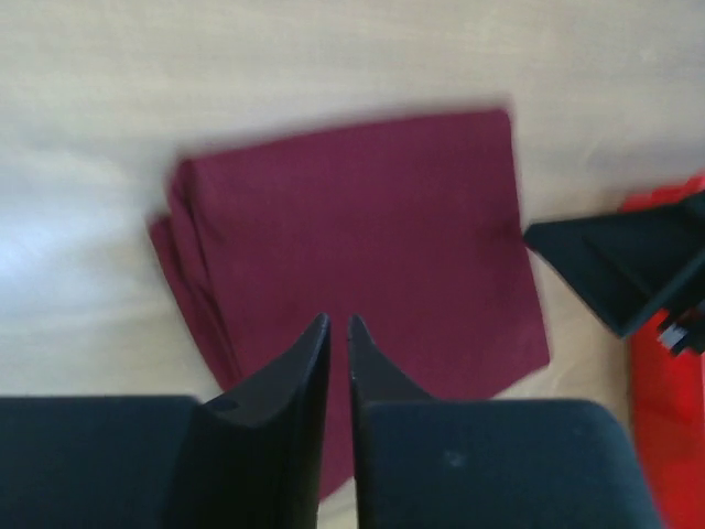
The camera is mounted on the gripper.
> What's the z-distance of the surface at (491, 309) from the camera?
33.1 centimetres
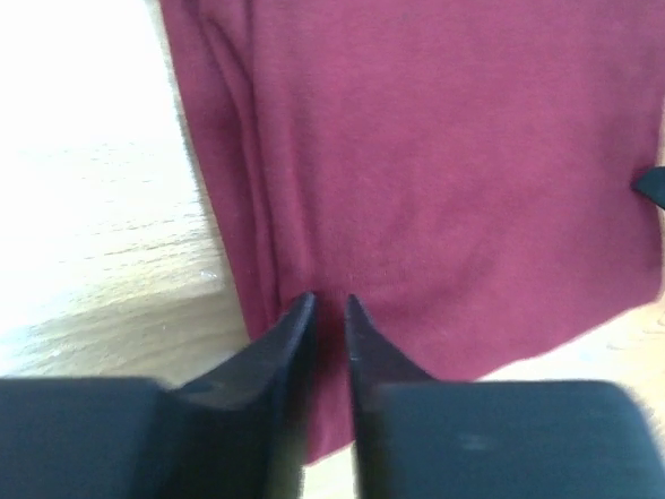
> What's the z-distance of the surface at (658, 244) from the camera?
24.9 centimetres
